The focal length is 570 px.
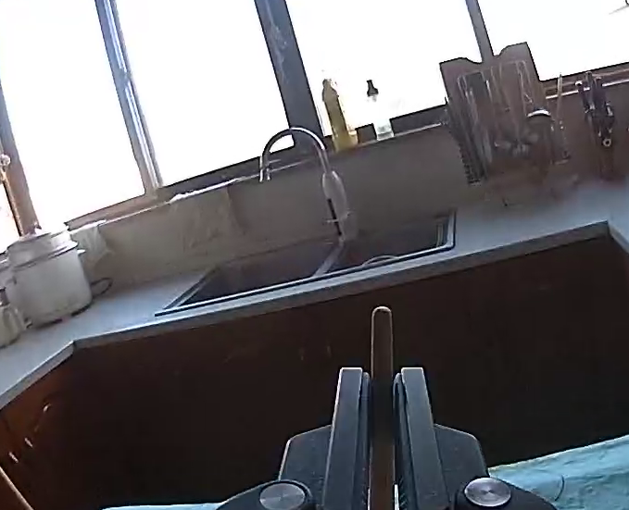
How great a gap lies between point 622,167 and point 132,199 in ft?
5.71

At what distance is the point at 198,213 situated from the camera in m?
1.92

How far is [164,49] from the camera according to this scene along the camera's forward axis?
201.4 centimetres

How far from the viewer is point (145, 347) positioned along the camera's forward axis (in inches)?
57.23

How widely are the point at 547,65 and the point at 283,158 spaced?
0.93 meters

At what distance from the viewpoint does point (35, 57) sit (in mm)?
2139

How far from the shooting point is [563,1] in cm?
162.1

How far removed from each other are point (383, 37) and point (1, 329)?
1599mm

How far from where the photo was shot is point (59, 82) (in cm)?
213.8

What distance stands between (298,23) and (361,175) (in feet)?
2.01

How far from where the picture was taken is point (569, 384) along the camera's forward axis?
3.938 feet

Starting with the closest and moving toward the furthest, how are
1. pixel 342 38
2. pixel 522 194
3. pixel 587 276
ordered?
pixel 587 276
pixel 522 194
pixel 342 38

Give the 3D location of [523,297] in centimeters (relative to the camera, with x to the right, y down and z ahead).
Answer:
(45.2, 9.5, 117.8)

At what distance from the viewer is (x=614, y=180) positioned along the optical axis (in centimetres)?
137.9

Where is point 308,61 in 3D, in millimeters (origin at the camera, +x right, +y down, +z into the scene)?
(-30, -663, 1888)

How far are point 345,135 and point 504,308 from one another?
79.0cm

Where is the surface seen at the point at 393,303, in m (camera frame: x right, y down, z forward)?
(0.174, 0.108, 1.260)

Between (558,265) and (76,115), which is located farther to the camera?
(76,115)

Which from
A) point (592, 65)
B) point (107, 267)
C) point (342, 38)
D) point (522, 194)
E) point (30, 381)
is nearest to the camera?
point (30, 381)

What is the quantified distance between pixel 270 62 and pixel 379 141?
0.54 m

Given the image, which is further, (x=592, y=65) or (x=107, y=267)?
(x=107, y=267)

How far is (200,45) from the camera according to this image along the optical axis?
1977mm

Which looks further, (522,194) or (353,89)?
(353,89)
